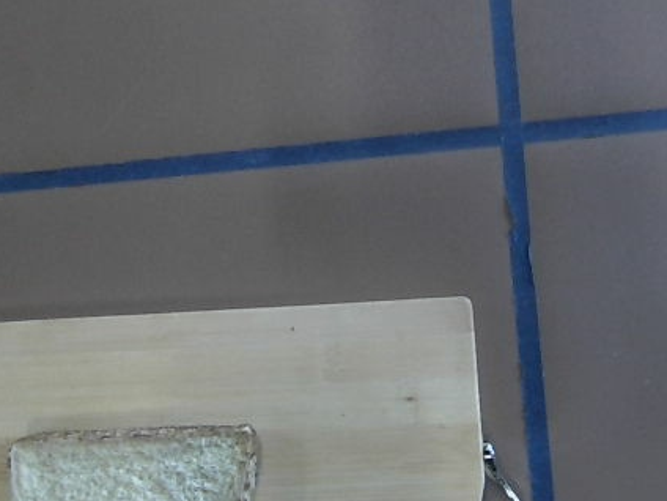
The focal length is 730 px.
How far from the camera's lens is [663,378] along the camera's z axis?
1.036ft

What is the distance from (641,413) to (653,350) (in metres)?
0.029

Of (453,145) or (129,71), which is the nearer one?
(453,145)

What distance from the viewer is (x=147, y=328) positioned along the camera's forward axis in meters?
0.350

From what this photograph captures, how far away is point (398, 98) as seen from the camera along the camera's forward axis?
0.348 meters

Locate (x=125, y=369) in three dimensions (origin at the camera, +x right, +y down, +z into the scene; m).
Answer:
(-0.097, 0.056, 0.349)

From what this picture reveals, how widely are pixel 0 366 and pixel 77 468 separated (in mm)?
66

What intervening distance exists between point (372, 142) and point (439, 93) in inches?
1.56

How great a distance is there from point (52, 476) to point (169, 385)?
0.064m

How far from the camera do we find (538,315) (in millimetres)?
328

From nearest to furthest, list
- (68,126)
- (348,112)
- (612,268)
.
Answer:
(612,268) < (348,112) < (68,126)

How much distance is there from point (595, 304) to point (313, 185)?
0.471 feet

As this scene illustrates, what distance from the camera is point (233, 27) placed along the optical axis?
1.201 feet

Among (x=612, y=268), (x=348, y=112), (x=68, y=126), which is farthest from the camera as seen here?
(x=68, y=126)

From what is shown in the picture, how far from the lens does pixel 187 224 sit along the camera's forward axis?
36.2 centimetres

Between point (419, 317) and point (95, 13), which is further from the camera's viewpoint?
point (95, 13)

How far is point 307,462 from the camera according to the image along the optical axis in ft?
1.083

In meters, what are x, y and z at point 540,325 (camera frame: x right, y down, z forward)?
(0.095, 0.034, 0.327)

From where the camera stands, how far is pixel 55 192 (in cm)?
37.6

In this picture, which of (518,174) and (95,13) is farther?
(95,13)

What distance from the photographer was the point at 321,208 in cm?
35.1

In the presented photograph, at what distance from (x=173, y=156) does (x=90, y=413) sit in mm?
128

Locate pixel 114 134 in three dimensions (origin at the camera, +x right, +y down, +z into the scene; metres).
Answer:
(-0.108, -0.057, 0.373)
